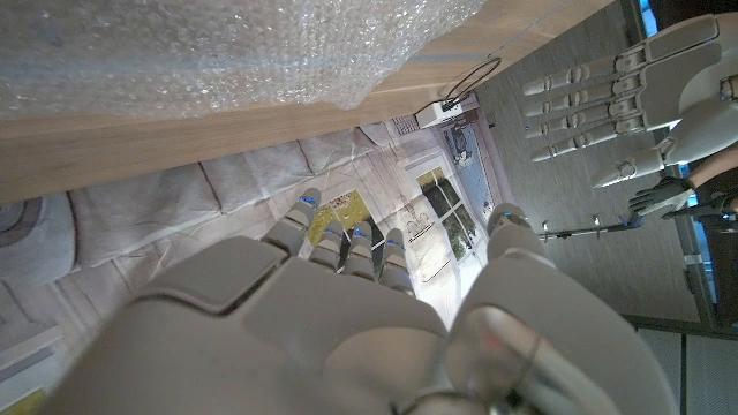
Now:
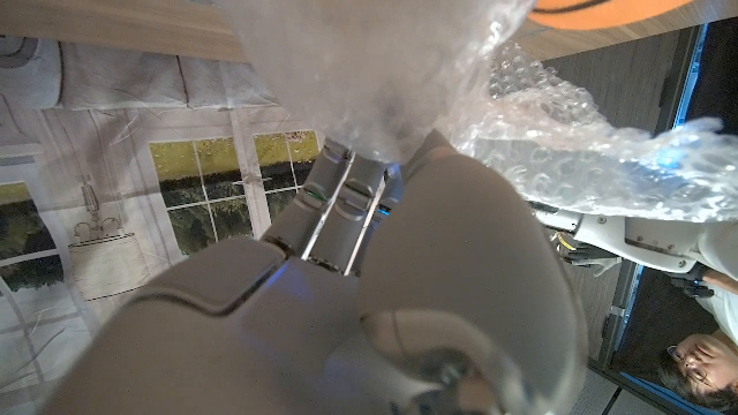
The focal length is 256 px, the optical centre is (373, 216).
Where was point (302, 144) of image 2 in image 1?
[349, 208]
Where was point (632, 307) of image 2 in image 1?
[709, 250]
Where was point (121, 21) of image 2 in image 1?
[150, 131]
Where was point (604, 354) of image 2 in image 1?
[704, 311]
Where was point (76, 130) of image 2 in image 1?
[100, 291]
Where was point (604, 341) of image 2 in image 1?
[696, 297]
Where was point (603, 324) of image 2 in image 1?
[685, 279]
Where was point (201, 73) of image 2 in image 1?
[227, 172]
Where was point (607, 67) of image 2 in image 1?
[566, 46]
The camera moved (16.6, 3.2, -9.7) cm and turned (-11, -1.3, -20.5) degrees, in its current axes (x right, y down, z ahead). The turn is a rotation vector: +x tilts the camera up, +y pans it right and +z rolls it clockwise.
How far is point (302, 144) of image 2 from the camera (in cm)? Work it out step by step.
Match in image 1: (349, 208)
Lens distortion: small
With the camera's turn undone = (349, 208) rotated by (11, 1.3, 20.5) degrees = (367, 152)
Disparity in x = 367 - 302 = 65 px
Pixels from centre = 367 - 373 = -6 px
Depth = (focal length * move right - pixels from centre * move ahead) / disparity = (256 * 16.6 - (-6) * (-9.7)) / 65 = (4249.6 - 58.2) / 65 = 4191.4 / 65 = 64.5 cm
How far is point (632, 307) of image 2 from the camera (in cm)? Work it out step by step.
Match in image 1: (709, 250)
Lens distortion: small
With the camera's turn undone = (709, 250) rotated by (11, 1.3, 20.5) degrees = (683, 316)
Disparity in x = 683 - 632 = 51 px
Pixels from centre = 683 - 373 = 310 px
Depth = (focal length * move right - pixels from centre * move ahead) / disparity = (256 * 16.6 - 310 * (-9.7)) / 51 = (4249.6 - (-3007)) / 51 = 7256.6 / 51 = 142.3 cm
